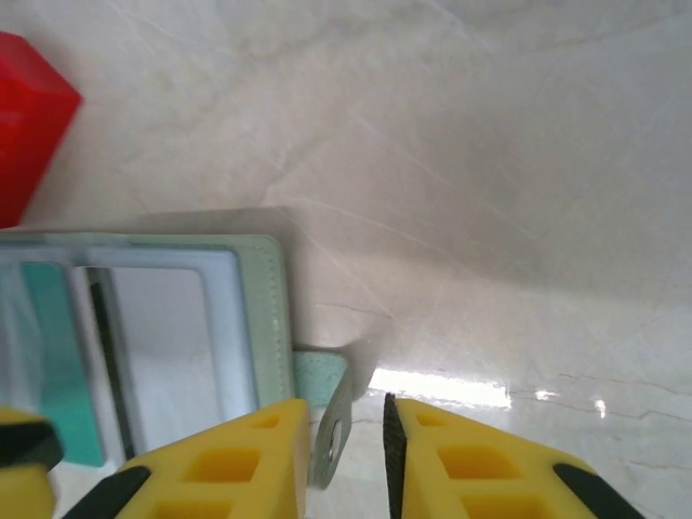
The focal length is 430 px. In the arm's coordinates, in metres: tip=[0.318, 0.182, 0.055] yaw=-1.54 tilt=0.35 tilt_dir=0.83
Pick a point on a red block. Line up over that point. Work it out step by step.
Red block: pixel (39, 103)
Going straight down, the gripper lands at: (382, 339)
Offset right in the image: about -0.106 m
Offset up in the image: about 0.075 m
Image right, in the arm's axes = (cos(yaw), sin(yaw)) = (cos(-1.54), sin(-1.54)) = (0.031, -1.000)
Image up, in the arm's axes = (-sin(yaw), cos(yaw)) = (1.000, 0.031)
Move = offset right * image right + offset up * image up = -0.106 * (0.031, -1.000) + 0.075 * (1.000, 0.031) = (0.072, 0.108) m
New position = tip + move = (0.318, 0.182) + (0.072, 0.108) = (0.390, 0.290) m
Distance to move = sqrt(0.072^2 + 0.108^2) = 0.130 m
Lined up before moving (within 0.02 m)? 0.130 >= 0.02, so no
